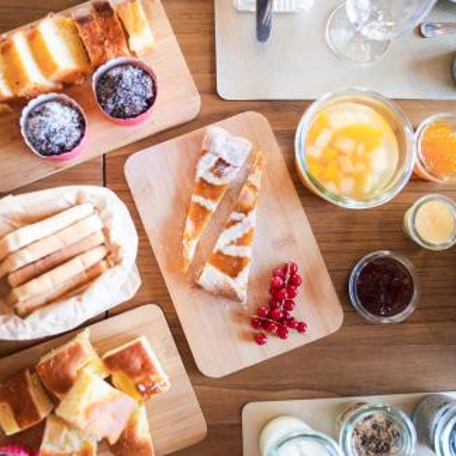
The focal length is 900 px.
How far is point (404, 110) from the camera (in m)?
0.943
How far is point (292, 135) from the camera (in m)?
0.939
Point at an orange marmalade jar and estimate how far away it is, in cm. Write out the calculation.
Location: (446, 149)
Edges: (444, 113), (449, 183)
Size in pixels = √((449 − 444)² + (183 − 113)²) = 70 px
True size ≈ 7.3 cm
Distance from the camera = focal length × true size ÷ size in pixels = 900 × 7.3 ÷ 70 = 93.9 cm
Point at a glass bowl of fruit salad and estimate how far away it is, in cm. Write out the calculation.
Location: (355, 148)
Edges: (303, 116), (407, 180)
Size in pixels = √((407 − 303)² + (180 − 116)²) = 122 px
True size ≈ 12.5 cm
Distance from the camera = focal length × true size ÷ size in pixels = 900 × 12.5 ÷ 122 = 92.2 cm
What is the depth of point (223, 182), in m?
0.924
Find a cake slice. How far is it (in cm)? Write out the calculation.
Location: (235, 244)
Edges: (220, 294), (261, 154)
Size in pixels = √((261 − 220)² + (294 − 154)²) = 146 px
True size ≈ 15.0 cm
Distance from the camera = focal length × true size ÷ size in pixels = 900 × 15.0 ÷ 146 = 92.5 cm
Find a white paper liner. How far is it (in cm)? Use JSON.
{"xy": [62, 308], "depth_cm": 86.2}
